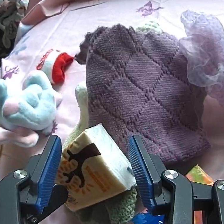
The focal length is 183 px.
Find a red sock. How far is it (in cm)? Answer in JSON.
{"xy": [57, 64], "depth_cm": 29.1}
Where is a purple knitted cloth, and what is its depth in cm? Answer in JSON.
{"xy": [140, 91], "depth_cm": 14.9}
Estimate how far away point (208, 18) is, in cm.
13.7
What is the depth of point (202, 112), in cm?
16.0
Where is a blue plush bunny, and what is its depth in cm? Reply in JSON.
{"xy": [24, 109], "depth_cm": 20.5}
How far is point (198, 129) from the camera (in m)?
0.149
